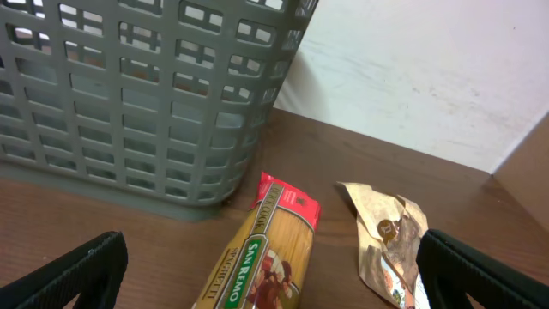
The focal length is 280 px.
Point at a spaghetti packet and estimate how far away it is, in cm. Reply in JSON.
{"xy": [256, 278], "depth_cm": 22.0}
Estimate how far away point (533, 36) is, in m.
0.52
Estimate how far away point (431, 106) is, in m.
0.60
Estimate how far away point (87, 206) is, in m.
0.28
